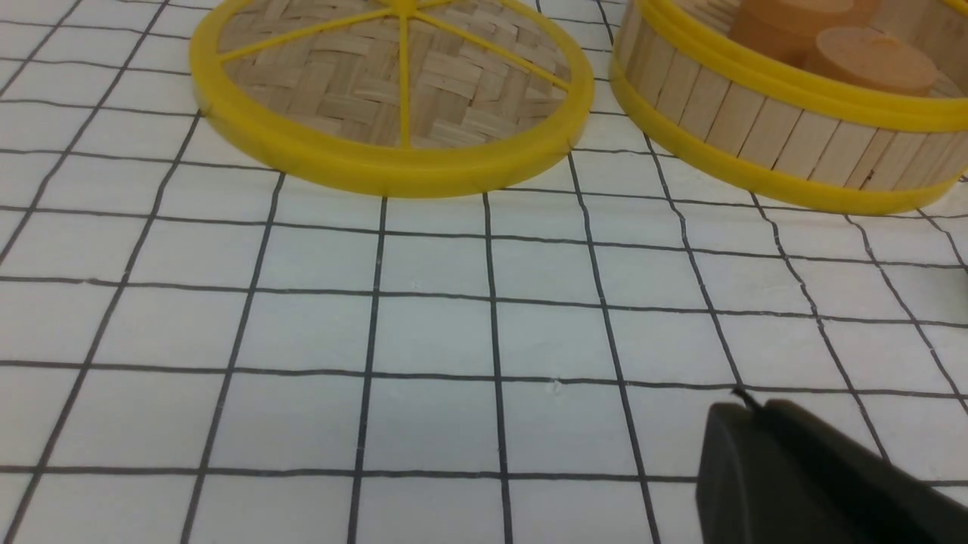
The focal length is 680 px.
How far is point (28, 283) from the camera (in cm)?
26.0
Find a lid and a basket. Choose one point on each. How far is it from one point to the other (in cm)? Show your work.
Lid: pixel (394, 90), depth ≈ 33.3 cm
Basket: pixel (786, 114), depth ≈ 33.5 cm
Gap across the image ≈ 19.1 cm
Depth gap = 33.5 - 33.3 = 0.2 cm
Total distance = √(gap across the image² + depth gap²) = √(19.1² + 0.2²) = 19.1 cm
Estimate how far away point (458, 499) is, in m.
0.223
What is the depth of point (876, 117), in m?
0.325
